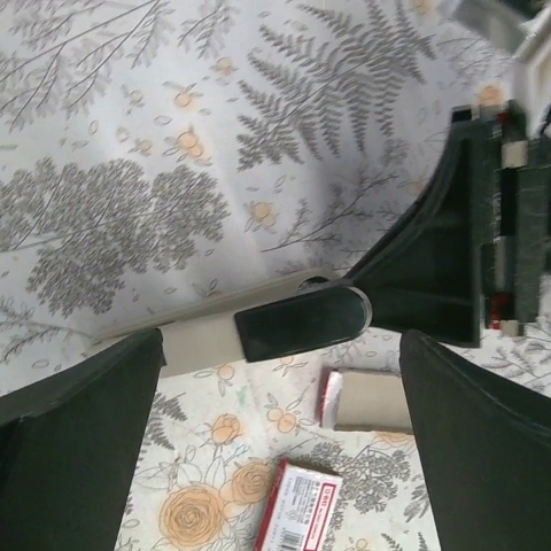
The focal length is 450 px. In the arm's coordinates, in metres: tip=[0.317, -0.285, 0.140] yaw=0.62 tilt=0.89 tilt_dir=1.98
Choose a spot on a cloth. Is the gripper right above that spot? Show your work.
Cloth: pixel (134, 160)
Where the gripper would land: (243, 318)
Gap right in the picture ≈ -0.055 m
Gap up in the picture ≈ 0.088 m
Picture right, in the arm's axes = (cos(yaw), sin(yaw)) = (cos(0.62), sin(0.62)) = (0.814, 0.581)
Picture up, in the arm's axes = (-sin(yaw), cos(yaw)) = (-0.581, 0.814)
Move = gap right · picture right + gap up · picture up = -0.055 · (0.814, 0.581) + 0.088 · (-0.581, 0.814) = (-0.096, 0.040) m
Goal = tip + move = (0.317, -0.285) + (-0.096, 0.040) = (0.221, -0.245) m
Distance to move = √((-0.096)² + 0.040²) = 0.104 m
Lined up (within 0.02 m)? 0.104 ≥ 0.02, so no
